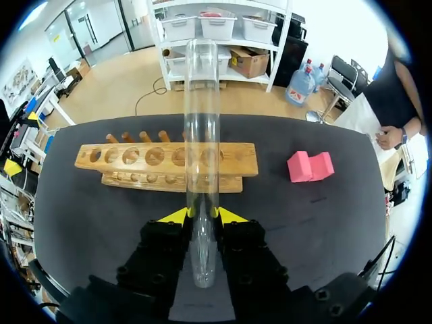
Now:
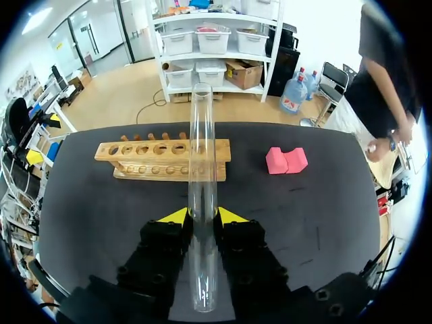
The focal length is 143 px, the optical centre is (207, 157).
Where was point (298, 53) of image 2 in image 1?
[306, 44]
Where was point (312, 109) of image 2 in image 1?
[318, 102]
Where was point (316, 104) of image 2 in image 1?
[321, 97]
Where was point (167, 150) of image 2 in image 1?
[165, 156]
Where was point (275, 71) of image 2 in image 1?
[281, 61]
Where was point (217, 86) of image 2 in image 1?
[221, 74]
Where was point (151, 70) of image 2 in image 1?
[151, 57]
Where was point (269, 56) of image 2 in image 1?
[276, 45]
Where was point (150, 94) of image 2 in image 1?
[150, 82]
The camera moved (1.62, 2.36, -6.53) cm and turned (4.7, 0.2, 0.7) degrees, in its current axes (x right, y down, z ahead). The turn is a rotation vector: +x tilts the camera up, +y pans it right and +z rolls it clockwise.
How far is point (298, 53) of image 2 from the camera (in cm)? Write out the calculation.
In image 1: (306, 44)
Lens distortion: too large to triangulate
Depth by eye ≈ 101.7 cm
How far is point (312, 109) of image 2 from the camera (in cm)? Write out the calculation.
In image 1: (318, 102)
Lens distortion: too large to triangulate
Depth by eye ≈ 153.4 cm
